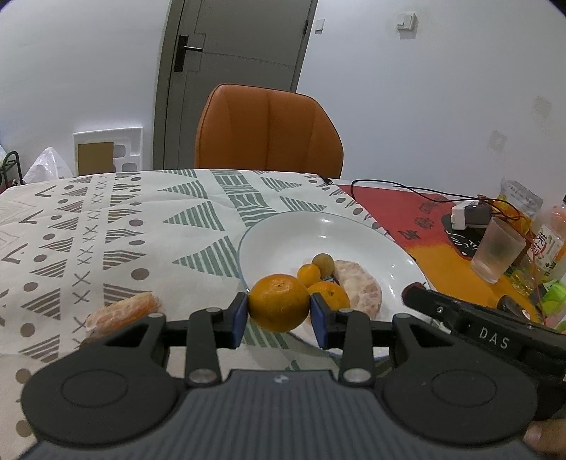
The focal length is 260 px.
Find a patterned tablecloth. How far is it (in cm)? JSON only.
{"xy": [106, 226], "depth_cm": 26.9}
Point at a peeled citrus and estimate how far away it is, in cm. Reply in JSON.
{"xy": [357, 287], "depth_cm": 25.3}
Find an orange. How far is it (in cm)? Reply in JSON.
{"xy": [279, 304], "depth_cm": 13.7}
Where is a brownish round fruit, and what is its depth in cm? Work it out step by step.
Location: (324, 264)
Edge pixels: (317, 254), (332, 276)
Apparent size = sqrt((332 - 317)^2 + (276 - 254)^2) = 27 px
Physical size ≈ 2.8 cm
Distance = focal length * physical size / apparent size = 260 * 2.8 / 27 = 27.0 cm
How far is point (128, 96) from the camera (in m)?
1.166
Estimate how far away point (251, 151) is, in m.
0.713
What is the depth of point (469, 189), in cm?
66.9
